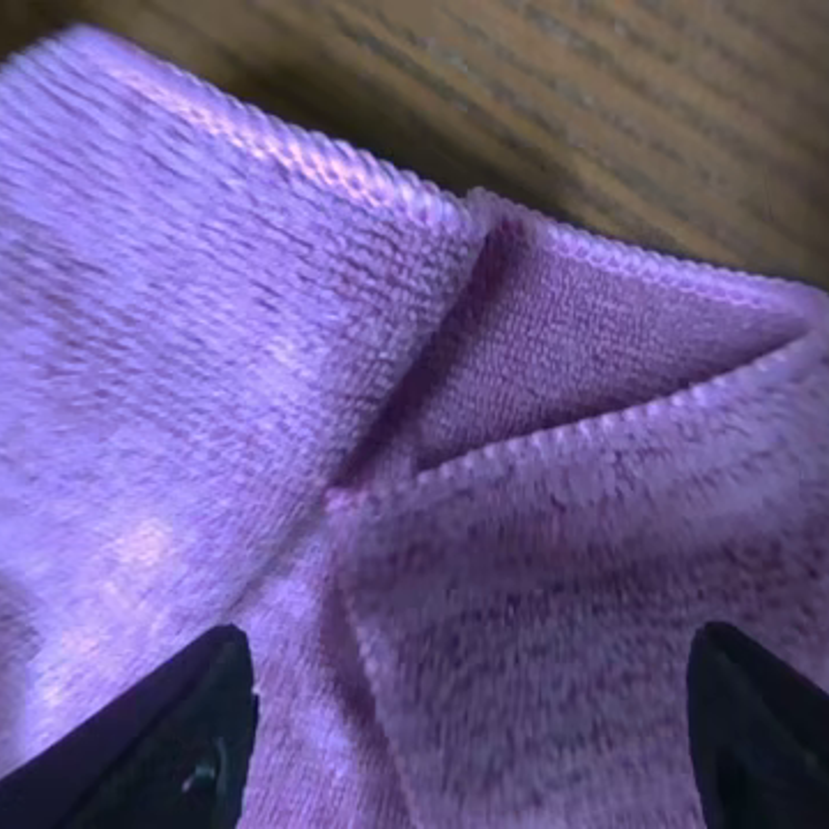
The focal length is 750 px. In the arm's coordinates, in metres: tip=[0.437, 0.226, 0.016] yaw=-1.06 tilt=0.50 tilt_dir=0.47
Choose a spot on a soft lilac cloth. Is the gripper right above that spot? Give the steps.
Soft lilac cloth: at (178, 381)
Where the gripper would land: (457, 655)
Error right in the image ≈ -0.038 m
Error up in the image ≈ 0.039 m
Image right, in the arm's axes = (cos(yaw), sin(yaw)) = (cos(-1.06), sin(-1.06)) = (0.489, -0.872)
Image up, in the arm's axes = (-sin(yaw), cos(yaw)) = (0.872, 0.489)
Move = error right × image right + error up × image up = -0.038 × (0.489, -0.872) + 0.039 × (0.872, 0.489) = (0.015, 0.052) m
New position = tip + move = (0.437, 0.226) + (0.015, 0.052) = (0.452, 0.278) m
Length of the move = √(0.015² + 0.052²) = 0.054 m
Lined up (within 0.02 m)? 0.054 ≥ 0.02, so no
